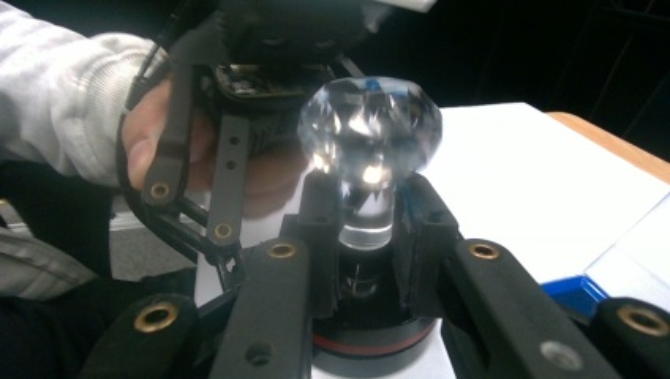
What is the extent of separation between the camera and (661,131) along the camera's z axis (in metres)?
1.128

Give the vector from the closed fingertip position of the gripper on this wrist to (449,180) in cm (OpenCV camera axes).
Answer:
(11.3, -1.8, 24.8)

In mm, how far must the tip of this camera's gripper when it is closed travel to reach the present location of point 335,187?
23

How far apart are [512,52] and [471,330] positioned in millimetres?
1480

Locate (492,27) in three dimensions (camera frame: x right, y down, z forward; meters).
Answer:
(0.578, -0.594, 1.240)

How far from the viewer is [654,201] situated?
34.7 cm

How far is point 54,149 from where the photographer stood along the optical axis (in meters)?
0.247

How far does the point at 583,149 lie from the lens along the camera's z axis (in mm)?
433

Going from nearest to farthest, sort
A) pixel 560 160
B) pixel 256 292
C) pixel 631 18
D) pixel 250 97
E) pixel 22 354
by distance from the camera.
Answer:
pixel 256 292, pixel 250 97, pixel 22 354, pixel 560 160, pixel 631 18

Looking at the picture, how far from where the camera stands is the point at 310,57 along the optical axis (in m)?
0.133

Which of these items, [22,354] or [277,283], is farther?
[22,354]

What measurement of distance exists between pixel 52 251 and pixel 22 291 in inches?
1.43

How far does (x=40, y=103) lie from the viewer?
9.03 inches

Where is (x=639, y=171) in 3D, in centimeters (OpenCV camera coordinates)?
(35.6, -2.2, 39.6)

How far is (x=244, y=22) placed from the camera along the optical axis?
0.102 m

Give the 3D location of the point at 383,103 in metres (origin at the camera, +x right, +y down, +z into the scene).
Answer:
(0.013, -0.022, 0.088)

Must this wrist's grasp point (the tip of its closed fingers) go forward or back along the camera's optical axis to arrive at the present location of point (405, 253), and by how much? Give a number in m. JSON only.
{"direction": "back", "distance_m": 0.024}

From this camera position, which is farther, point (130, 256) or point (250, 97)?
point (130, 256)

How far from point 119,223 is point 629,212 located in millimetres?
1424

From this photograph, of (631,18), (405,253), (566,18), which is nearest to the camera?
(405,253)

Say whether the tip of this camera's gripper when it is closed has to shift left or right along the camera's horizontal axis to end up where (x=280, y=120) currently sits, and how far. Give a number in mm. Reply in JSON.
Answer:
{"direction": "left", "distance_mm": 31}

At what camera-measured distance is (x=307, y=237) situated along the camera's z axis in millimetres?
82

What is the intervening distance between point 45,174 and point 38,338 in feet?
0.496

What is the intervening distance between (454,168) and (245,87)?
30.4 centimetres

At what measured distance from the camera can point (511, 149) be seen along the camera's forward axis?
424 mm

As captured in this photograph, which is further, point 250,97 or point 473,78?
point 473,78

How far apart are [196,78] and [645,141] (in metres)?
1.538
